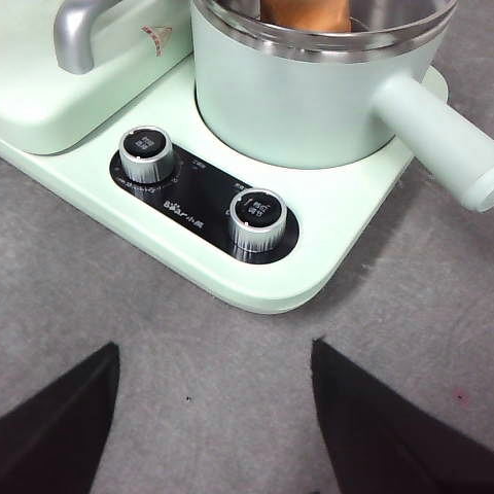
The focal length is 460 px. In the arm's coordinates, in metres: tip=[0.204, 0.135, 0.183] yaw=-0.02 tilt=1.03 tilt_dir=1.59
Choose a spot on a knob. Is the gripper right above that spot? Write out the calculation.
Knob: pixel (258, 211)
Going straight down, the gripper lands at: (228, 485)
Offset right in the picture ≈ 0.019 m
Offset up in the picture ≈ 0.125 m
Picture right, in the arm's axes = (cos(yaw), sin(yaw)) = (cos(-0.02), sin(-0.02)) = (1.000, -0.020)
Picture up, in the arm's axes = (-sin(yaw), cos(yaw)) = (0.020, 1.000)
Move = offset right × picture right + offset up × picture up = 0.019 × (1.000, -0.020) + 0.125 × (0.020, 1.000) = (0.021, 0.125) m
New position = tip + move = (0.204, 0.135) + (0.021, 0.125) = (0.225, 0.260) m
Distance to move = √(0.021² + 0.125²) = 0.127 m
Lined up (within 0.02 m)? 0.127 ≥ 0.02, so no
